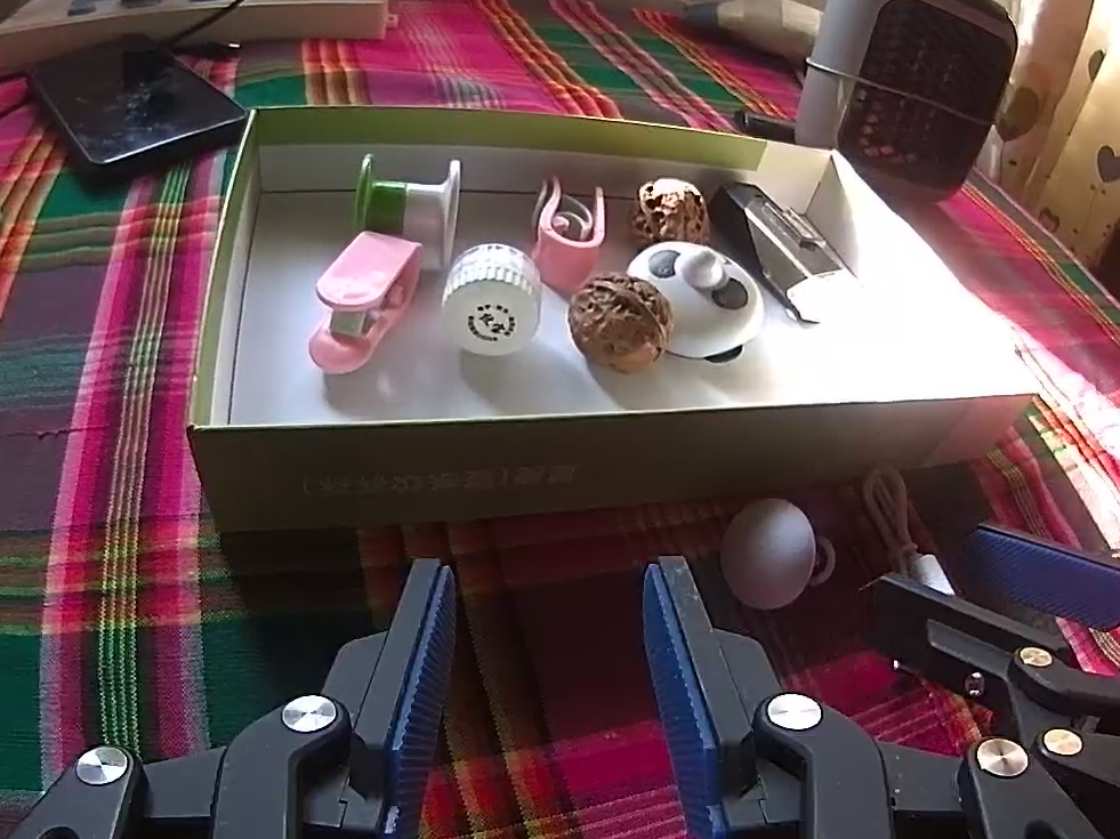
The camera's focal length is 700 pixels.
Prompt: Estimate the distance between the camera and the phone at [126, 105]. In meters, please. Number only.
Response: 0.257

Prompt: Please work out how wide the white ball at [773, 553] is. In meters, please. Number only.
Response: 0.023

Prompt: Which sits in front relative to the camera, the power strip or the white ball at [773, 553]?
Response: white ball

